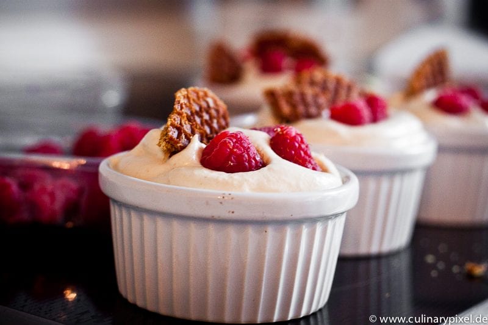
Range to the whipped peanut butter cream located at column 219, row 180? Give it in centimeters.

about 36.0 centimeters

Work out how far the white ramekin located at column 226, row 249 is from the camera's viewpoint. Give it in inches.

about 14.2 inches

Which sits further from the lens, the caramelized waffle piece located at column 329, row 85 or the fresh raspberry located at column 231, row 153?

the caramelized waffle piece

